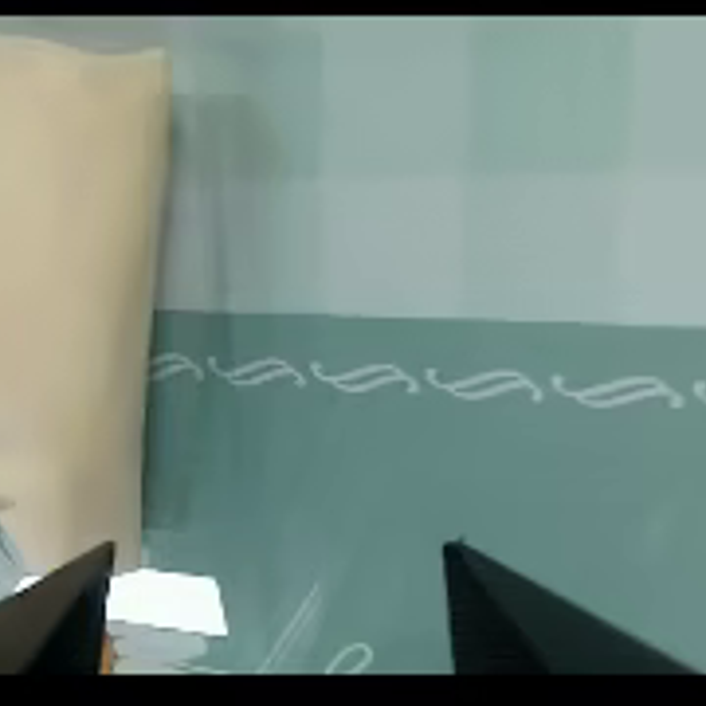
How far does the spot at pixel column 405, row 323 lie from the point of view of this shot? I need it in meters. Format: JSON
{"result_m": 0.263}
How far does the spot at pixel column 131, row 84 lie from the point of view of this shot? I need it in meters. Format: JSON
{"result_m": 0.253}
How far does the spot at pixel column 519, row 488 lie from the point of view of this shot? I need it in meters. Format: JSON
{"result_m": 0.266}
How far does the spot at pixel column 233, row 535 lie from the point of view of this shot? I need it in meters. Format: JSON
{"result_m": 0.304}
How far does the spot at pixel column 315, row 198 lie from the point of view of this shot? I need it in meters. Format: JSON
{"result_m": 0.261}
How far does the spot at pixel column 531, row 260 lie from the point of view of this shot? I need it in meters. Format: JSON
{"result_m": 0.248}
